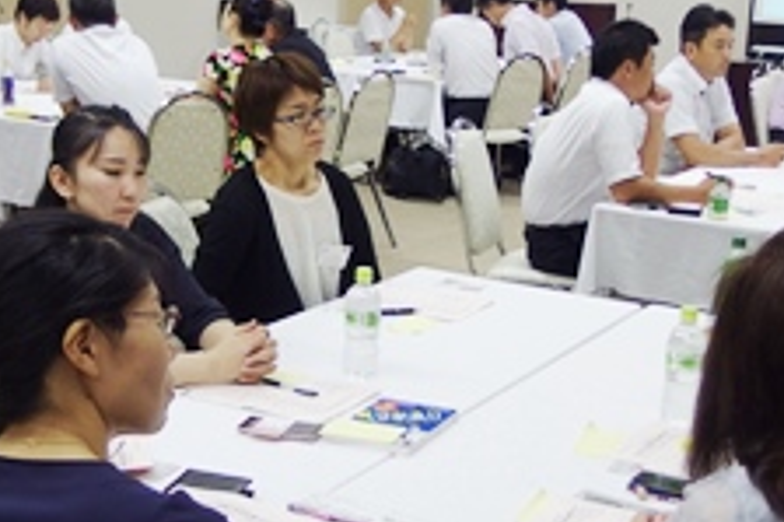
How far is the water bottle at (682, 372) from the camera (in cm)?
239.5
